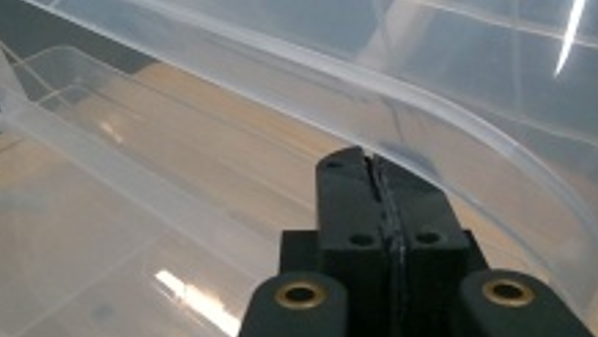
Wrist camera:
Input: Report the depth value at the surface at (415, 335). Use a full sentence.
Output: Looking through the camera, the surface at (415, 335) is about 0.080 meters away.
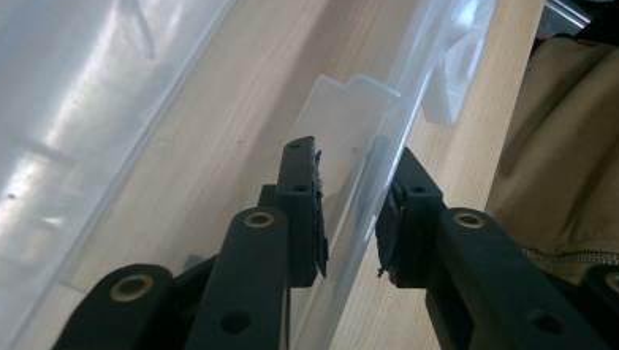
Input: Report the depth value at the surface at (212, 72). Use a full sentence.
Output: Looking through the camera, the surface at (212, 72) is about 0.176 meters away.
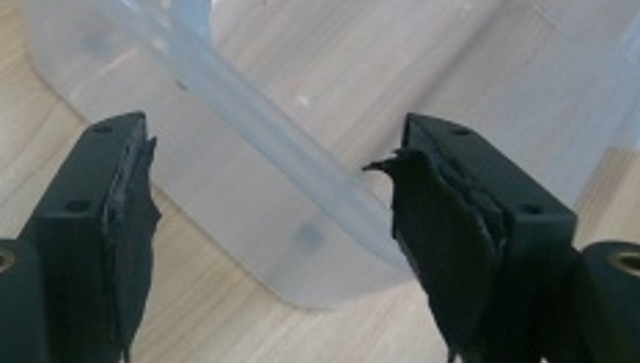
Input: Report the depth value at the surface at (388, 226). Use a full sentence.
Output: Looking through the camera, the surface at (388, 226) is about 0.139 meters away.
